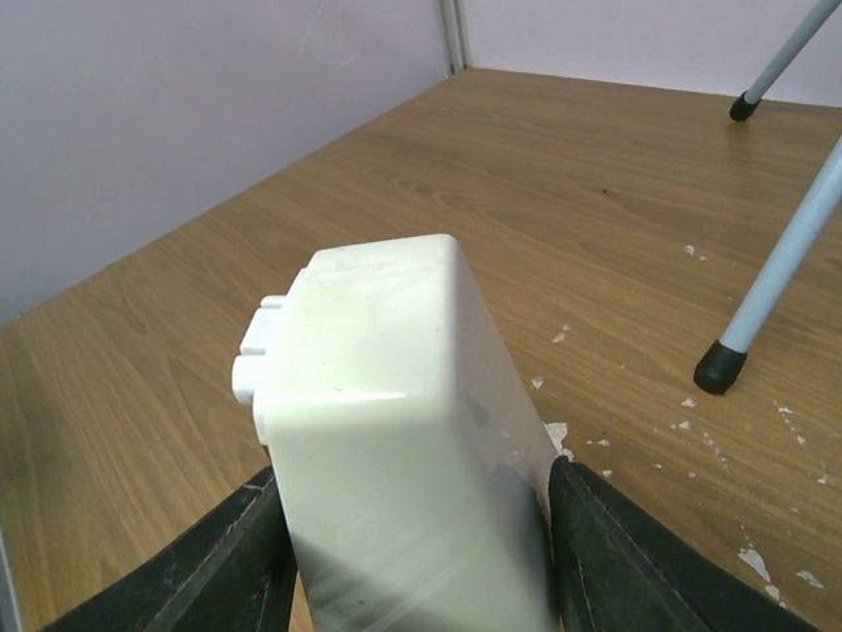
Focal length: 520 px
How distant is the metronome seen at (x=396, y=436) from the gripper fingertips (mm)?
33 mm.
